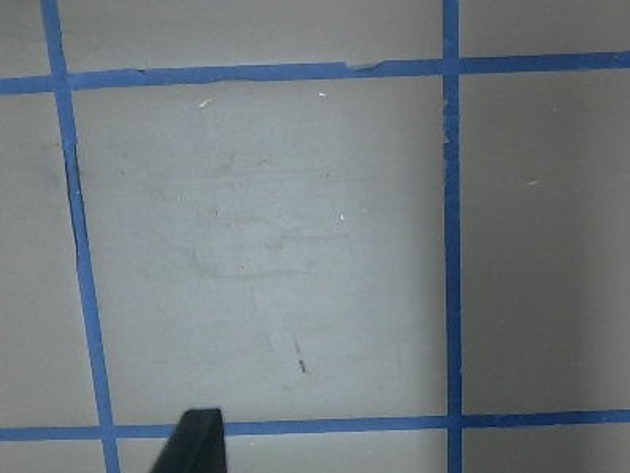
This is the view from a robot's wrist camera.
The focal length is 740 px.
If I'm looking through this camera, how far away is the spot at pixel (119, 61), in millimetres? 466
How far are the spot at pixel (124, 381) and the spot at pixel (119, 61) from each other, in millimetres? 212
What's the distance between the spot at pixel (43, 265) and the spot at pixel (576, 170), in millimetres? 348
